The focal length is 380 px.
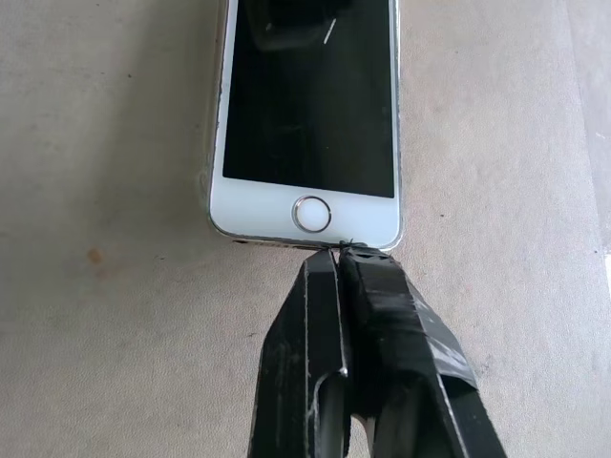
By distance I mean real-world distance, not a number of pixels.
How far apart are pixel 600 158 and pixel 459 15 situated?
0.09 metres

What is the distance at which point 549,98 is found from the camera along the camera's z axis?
0.520 ft

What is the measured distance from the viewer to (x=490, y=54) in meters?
0.15

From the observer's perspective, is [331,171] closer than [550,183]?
Yes

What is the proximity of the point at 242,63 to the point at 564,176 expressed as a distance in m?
0.14

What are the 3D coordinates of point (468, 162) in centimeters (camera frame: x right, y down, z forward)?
(6.3, -2.5, 13.9)

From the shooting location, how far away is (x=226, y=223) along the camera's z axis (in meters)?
0.10

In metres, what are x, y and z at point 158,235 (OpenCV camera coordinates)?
(-0.040, 0.002, 0.105)

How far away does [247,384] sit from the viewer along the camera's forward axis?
4.18 inches

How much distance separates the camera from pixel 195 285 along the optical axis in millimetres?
106

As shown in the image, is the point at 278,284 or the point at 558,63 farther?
the point at 558,63

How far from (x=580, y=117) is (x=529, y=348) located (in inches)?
4.11

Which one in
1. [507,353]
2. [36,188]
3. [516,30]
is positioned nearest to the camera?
[36,188]

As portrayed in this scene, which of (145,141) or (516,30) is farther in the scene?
(516,30)

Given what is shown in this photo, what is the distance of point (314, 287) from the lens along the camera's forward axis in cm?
7.4

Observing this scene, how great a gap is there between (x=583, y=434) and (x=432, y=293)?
8.2 centimetres

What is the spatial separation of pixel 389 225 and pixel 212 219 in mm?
51

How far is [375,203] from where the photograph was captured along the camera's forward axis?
11.0 cm

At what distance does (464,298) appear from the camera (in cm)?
13.1

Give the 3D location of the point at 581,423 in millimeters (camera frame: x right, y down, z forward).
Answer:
(105, 72, 138)

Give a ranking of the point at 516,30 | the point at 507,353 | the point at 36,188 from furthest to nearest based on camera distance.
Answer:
the point at 516,30, the point at 507,353, the point at 36,188

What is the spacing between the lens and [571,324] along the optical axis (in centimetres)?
14.4
